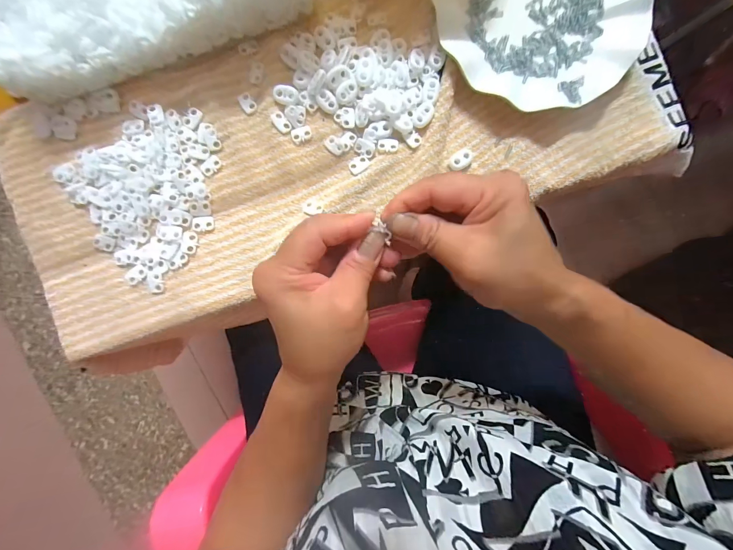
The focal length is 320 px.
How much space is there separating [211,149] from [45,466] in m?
1.638

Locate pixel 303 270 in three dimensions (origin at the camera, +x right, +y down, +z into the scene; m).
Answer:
(-0.036, -0.002, 0.184)

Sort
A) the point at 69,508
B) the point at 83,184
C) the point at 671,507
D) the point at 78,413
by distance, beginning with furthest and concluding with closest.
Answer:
1. the point at 69,508
2. the point at 78,413
3. the point at 83,184
4. the point at 671,507

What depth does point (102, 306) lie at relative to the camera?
0.935 feet

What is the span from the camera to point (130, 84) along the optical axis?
0.934ft

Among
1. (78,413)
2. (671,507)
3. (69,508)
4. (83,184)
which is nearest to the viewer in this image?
(671,507)

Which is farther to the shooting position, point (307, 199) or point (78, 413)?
point (78, 413)

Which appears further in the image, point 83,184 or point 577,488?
point 83,184

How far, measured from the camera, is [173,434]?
2.557 ft

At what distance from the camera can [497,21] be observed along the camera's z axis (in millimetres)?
297

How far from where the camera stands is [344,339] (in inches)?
7.23

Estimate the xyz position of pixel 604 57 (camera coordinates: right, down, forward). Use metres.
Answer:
(0.213, -0.195, 0.287)

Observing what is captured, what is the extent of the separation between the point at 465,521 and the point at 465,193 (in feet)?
0.589

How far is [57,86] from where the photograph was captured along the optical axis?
266 mm

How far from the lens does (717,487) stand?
0.188 m

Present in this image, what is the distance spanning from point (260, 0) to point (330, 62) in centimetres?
6.6

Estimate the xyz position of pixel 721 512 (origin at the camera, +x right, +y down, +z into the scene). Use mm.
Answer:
(195, 130, 176)

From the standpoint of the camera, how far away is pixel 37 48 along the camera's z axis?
0.813ft

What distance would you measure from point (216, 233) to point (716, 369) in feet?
1.230

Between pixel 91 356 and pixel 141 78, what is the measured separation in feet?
0.822

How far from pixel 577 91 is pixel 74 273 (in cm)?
47.2

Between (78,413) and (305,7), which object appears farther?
(78,413)

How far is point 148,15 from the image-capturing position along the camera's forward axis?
0.255 m
